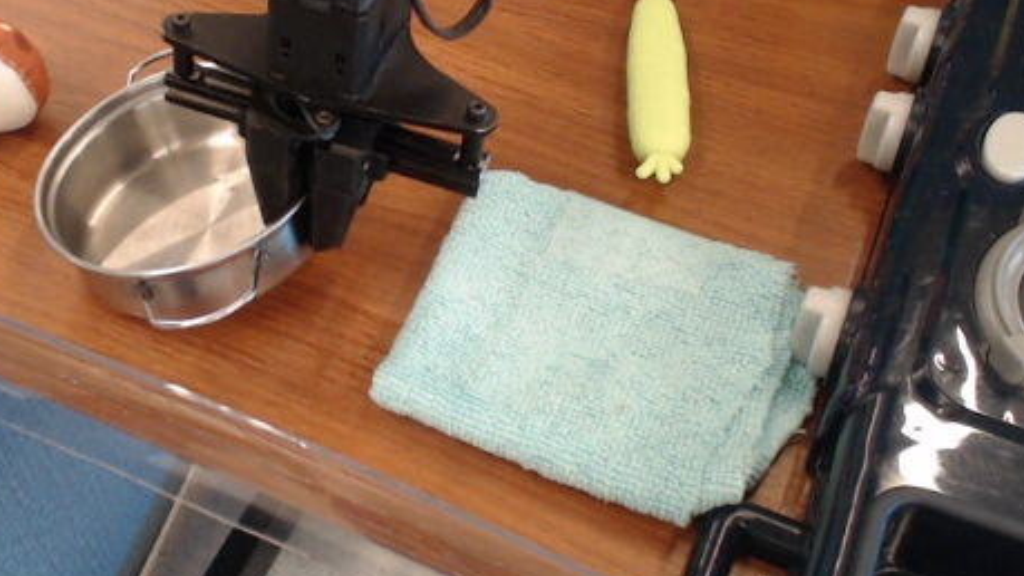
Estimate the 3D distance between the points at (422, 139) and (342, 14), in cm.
5.6
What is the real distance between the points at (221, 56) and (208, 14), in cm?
1.9
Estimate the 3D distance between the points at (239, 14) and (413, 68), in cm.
5.5
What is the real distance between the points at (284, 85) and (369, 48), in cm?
2.8
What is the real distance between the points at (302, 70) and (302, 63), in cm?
0.2
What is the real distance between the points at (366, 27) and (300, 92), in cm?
3.1
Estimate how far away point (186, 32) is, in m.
0.40
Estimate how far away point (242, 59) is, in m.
0.39
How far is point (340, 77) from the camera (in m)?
0.37
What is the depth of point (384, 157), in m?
0.40
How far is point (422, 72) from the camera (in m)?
0.39
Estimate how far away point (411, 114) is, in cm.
37.9
